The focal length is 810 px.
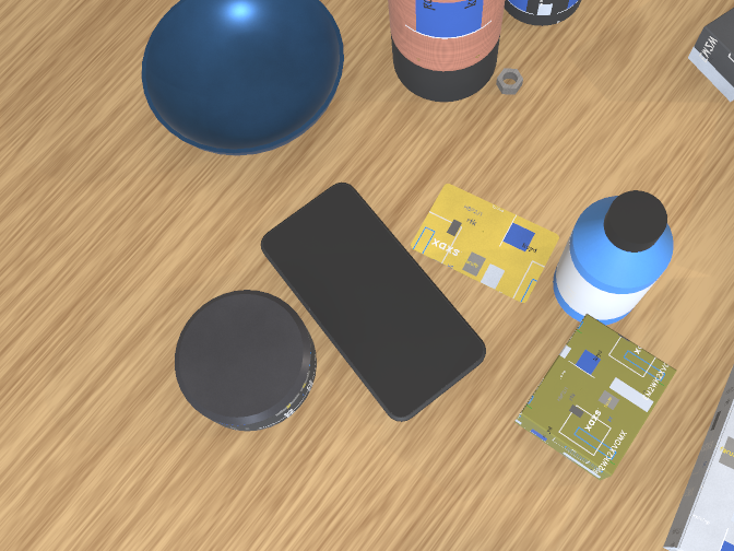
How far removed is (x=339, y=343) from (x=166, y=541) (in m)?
0.160

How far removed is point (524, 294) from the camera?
0.531 m

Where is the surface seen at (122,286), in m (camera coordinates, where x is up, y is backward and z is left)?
(-0.008, -0.555, 0.166)

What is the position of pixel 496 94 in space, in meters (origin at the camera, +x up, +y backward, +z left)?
(0.129, -0.580, -0.093)

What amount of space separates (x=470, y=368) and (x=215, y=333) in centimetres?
16.0

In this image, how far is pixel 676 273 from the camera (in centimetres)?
52.8

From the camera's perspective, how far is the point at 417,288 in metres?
0.530

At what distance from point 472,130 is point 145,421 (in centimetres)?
29.6

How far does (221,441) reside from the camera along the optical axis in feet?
1.694

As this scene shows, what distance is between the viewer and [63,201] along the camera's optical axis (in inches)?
22.80

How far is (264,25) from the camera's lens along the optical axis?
1.964ft

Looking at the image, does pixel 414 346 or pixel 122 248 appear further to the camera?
pixel 122 248

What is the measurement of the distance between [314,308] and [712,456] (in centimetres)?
25.6

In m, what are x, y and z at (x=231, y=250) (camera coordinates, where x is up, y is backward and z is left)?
(0.017, -0.557, 0.093)

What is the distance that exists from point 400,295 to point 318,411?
0.091 metres

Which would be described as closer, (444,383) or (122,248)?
(444,383)

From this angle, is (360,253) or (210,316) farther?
(360,253)

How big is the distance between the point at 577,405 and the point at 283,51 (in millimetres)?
328

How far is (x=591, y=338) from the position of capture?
0.483 metres

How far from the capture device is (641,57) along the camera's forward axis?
1.904ft

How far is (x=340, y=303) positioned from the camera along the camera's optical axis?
531 mm
